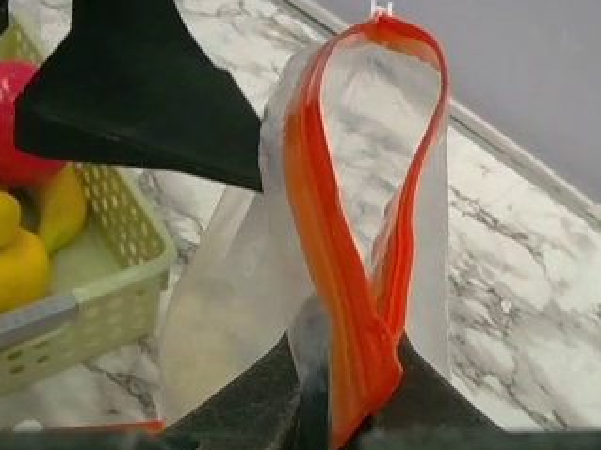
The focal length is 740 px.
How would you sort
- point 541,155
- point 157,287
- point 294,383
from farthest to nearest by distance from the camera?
point 541,155 > point 157,287 > point 294,383

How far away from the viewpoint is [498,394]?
0.502 metres

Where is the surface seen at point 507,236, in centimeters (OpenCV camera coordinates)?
(17.5, 1.0, 61.5)

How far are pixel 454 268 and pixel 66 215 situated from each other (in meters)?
0.288

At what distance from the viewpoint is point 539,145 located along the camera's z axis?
2.288 feet

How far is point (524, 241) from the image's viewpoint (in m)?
0.612

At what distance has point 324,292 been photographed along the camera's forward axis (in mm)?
108

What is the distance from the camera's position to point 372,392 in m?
0.090

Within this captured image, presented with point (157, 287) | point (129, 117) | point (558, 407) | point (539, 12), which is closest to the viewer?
point (129, 117)

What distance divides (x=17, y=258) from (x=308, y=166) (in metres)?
0.344

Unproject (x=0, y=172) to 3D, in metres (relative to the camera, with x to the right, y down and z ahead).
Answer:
(-0.180, -0.032, 0.468)

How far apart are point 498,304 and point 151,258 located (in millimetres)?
262

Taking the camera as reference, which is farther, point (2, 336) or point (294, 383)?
point (2, 336)

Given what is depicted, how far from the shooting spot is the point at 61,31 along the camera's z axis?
716 millimetres

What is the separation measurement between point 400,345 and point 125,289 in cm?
33.7

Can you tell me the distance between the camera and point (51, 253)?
517 millimetres

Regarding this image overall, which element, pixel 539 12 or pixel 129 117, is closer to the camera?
pixel 129 117

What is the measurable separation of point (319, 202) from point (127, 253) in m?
0.405

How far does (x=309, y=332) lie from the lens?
0.359 feet

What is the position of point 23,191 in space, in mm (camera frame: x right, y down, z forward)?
(-187, -23, 525)

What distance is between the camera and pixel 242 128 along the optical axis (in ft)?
0.724

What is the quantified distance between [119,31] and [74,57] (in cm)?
1.8
